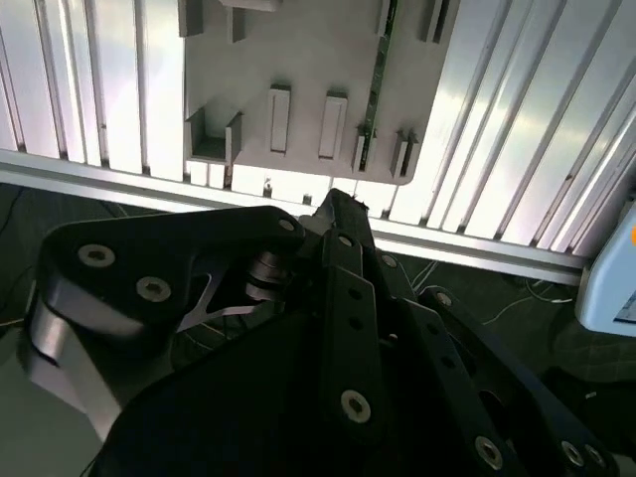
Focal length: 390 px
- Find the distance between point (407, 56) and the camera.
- Roughly 12.2 in.
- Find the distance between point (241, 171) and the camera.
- Roughly 14.8 in.
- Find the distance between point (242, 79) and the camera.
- Roughly 12.7 in.
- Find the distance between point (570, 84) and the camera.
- Roughly 12.7 in.
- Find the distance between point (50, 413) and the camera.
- Roughly 56.3 in.
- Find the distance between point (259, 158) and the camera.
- Roughly 14.2 in.
